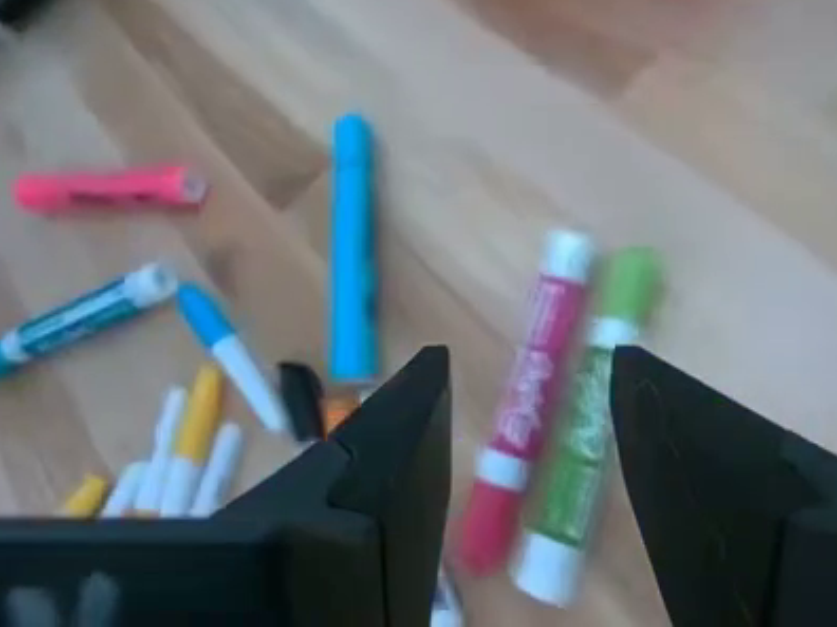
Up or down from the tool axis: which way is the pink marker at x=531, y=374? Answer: Down.
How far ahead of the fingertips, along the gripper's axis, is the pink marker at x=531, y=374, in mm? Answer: Approx. 112 mm.
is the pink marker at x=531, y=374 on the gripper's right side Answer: Yes
